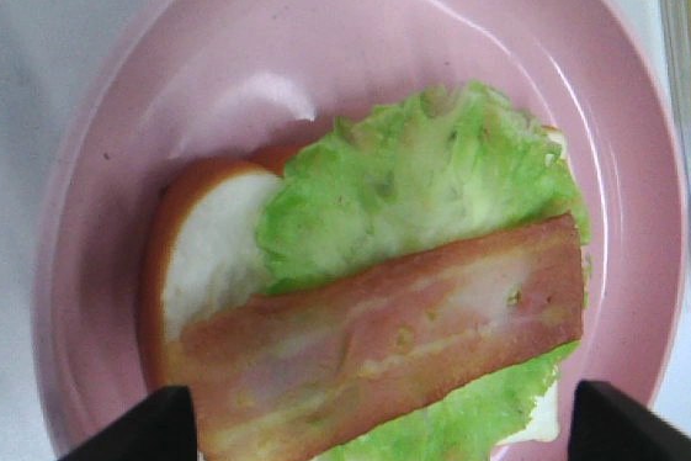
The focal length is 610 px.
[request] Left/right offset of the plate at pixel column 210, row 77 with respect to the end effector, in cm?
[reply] My estimate is 4.2 centimetres to the left.
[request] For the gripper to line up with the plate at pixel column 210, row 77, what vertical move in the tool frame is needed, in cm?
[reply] Just 6.3 centimetres up.
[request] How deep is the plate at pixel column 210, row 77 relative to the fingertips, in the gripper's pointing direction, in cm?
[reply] 5.8 centimetres or so.
